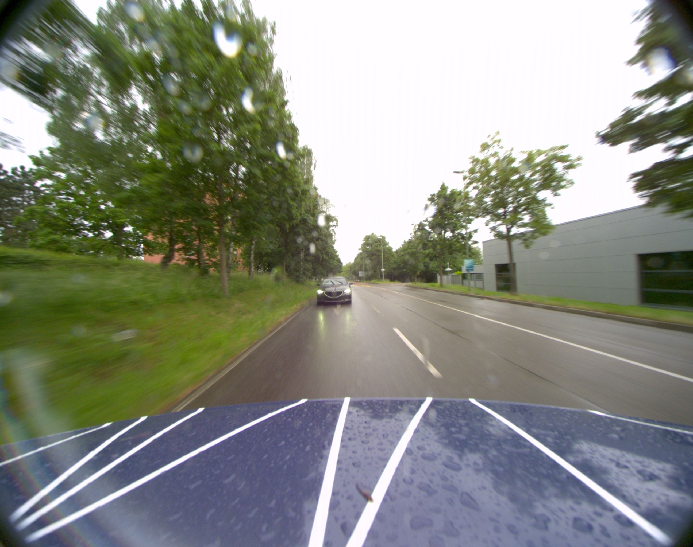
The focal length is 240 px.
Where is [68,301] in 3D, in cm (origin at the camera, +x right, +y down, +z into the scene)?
(-623, 56, 543)

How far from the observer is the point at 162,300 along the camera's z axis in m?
7.73

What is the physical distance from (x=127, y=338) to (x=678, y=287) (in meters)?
30.8

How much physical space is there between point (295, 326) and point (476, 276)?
92.5 feet

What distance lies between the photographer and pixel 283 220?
1199cm

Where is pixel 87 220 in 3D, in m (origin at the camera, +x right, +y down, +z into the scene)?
(-24.94, -5.35, 23.26)

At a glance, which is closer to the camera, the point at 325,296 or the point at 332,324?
the point at 332,324

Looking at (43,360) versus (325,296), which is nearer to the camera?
(43,360)

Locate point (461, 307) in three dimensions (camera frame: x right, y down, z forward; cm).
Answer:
(534, 147, 1148)

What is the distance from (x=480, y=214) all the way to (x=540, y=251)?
10387 mm

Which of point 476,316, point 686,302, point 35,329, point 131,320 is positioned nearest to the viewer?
point 35,329

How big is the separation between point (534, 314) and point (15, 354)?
538 inches

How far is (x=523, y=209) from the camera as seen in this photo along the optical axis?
1372cm

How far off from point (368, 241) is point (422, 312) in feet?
139

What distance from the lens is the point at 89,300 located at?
5.79 metres

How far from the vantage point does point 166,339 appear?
5919 millimetres

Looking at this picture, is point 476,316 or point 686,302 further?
point 686,302

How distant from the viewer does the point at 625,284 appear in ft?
47.3

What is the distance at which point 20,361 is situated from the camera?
3.92 meters

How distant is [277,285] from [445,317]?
49.2ft

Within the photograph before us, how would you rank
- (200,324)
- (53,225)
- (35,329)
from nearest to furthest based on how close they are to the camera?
1. (35,329)
2. (200,324)
3. (53,225)

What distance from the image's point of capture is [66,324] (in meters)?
5.13

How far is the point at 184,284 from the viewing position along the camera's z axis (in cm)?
920
